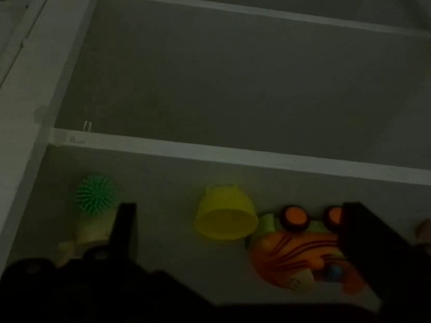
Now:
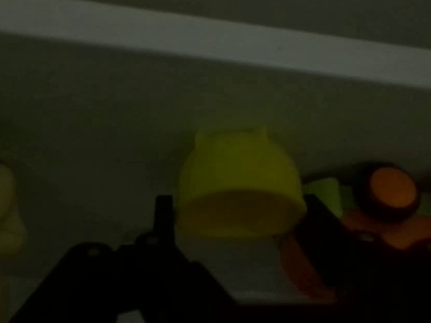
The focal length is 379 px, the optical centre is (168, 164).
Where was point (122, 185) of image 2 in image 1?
[166, 220]
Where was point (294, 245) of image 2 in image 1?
[254, 248]
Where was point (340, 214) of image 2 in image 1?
[273, 230]
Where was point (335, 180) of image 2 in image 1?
[272, 214]
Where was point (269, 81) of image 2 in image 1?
[230, 168]
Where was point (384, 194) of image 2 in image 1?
[291, 219]
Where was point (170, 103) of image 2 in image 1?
[191, 177]
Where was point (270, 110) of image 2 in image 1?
[233, 180]
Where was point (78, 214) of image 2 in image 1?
[139, 241]
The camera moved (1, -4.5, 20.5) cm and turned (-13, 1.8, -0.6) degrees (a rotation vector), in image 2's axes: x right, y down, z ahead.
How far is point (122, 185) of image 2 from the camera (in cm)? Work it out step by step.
In image 1: (166, 220)
Lens distortion: small
With the camera's turn undone = (166, 220) rotated by (13, -1.8, 0.6) degrees = (154, 133)
Shift in y = 133 - 185 = -52 px
Pixels from centre = 133 - 164 = -31 px
Depth = (focal length · move down - pixels from centre · move ahead) / shift = (379 · (-4.5) - (-31) · 20.5) / (-52) = (-1705.5 - (-635.5)) / (-52) = -1070 / (-52) = 20.6 cm
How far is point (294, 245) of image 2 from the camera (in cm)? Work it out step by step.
In image 1: (254, 248)
Lens distortion: small
With the camera's turn undone = (254, 248) rotated by (13, -1.8, 0.6) degrees = (239, 161)
Shift in y = 161 - 245 = -84 px
Pixels from centre = 161 - 164 = -3 px
Depth = (focal length · move down - pixels from centre · move ahead) / shift = (379 · (-4.5) - (-3) · 20.5) / (-84) = (-1705.5 - (-61.5)) / (-84) = -1644 / (-84) = 19.6 cm
